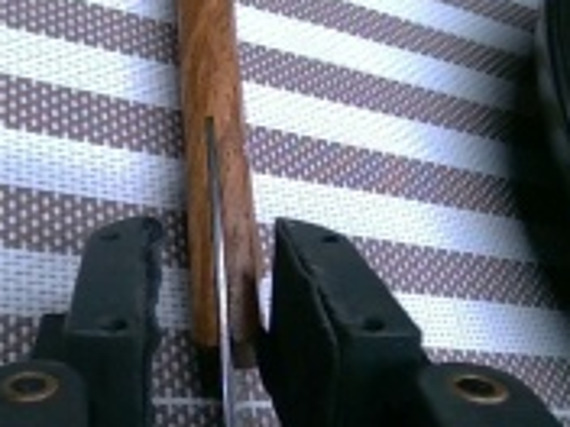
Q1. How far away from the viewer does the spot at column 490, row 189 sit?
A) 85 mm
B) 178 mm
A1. B

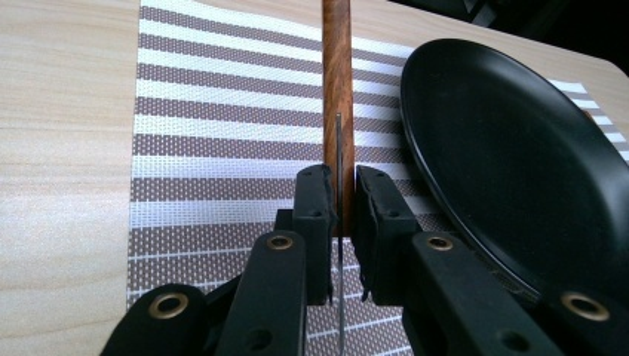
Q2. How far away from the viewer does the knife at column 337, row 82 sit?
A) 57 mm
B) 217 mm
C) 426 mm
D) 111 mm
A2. D

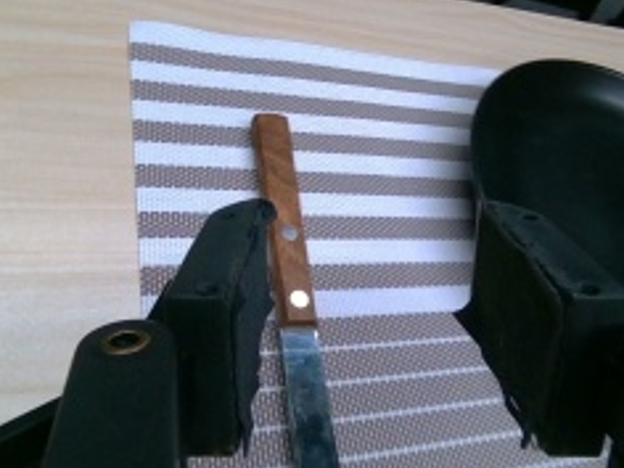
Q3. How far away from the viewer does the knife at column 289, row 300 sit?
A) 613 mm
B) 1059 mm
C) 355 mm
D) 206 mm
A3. D

